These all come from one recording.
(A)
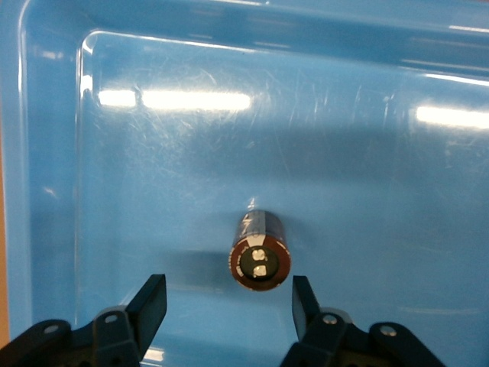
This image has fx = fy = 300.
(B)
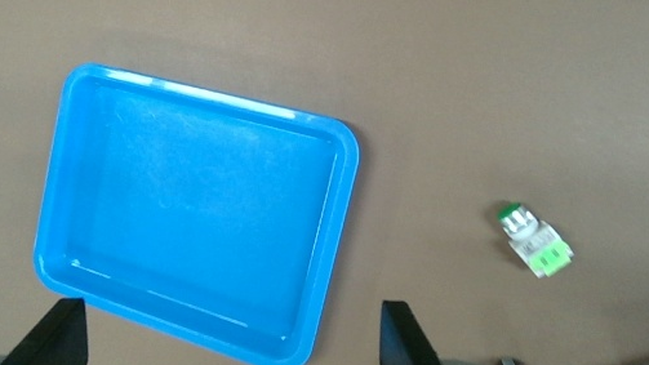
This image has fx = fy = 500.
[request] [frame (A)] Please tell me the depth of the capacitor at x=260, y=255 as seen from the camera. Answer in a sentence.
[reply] That's 14.5 cm.
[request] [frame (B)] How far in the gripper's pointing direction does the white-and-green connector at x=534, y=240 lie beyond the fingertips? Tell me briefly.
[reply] 26.9 cm along the approach axis.
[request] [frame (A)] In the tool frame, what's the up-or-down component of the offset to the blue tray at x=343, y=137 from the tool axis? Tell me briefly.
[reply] Should be 9.0 cm up.
